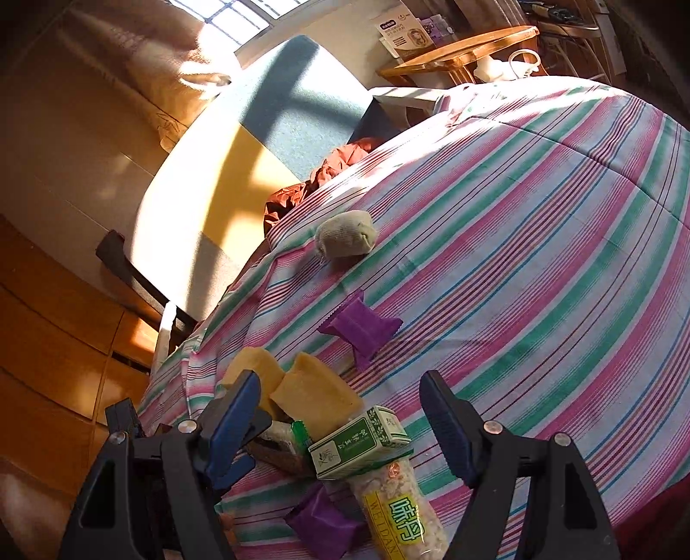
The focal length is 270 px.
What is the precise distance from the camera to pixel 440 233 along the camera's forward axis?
255 millimetres

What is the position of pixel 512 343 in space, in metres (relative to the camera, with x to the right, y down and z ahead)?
(0.127, 0.031, 0.163)

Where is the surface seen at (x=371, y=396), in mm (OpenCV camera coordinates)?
(28, 83, 218)

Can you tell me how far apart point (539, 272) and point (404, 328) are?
130 millimetres

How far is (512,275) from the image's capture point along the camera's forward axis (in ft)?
0.603

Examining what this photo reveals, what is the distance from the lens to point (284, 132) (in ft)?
2.302

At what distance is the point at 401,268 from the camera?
26.8cm

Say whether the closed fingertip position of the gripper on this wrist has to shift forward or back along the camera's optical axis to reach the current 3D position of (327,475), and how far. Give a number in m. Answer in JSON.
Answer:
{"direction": "forward", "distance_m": 0.040}

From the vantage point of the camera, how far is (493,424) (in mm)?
71

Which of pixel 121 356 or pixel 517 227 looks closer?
pixel 517 227

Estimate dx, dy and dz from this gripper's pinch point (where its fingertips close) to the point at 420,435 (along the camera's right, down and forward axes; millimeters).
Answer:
(60, 65, 45)

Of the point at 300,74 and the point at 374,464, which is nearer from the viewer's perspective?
the point at 374,464

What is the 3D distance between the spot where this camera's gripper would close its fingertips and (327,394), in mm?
97

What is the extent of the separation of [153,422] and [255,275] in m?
0.539

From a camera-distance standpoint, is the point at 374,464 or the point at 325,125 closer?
the point at 374,464

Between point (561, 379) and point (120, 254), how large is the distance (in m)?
1.470

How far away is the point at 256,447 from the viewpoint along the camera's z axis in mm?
224

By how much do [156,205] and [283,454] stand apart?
3.299ft

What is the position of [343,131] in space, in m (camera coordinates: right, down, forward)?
(0.016, -0.542, 0.724)

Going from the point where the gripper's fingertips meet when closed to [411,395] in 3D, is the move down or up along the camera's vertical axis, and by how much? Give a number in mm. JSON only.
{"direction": "down", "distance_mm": 39}

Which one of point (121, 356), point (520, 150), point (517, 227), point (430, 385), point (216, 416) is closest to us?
point (216, 416)

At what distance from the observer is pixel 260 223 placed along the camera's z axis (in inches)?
34.09

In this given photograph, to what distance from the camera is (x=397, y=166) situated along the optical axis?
36.2cm

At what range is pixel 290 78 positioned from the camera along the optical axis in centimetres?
60.7

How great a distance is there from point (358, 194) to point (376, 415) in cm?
32.1

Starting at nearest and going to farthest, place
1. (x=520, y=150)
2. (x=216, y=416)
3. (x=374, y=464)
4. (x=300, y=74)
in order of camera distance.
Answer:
1. (x=216, y=416)
2. (x=374, y=464)
3. (x=520, y=150)
4. (x=300, y=74)

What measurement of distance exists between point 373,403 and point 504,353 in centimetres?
11.5
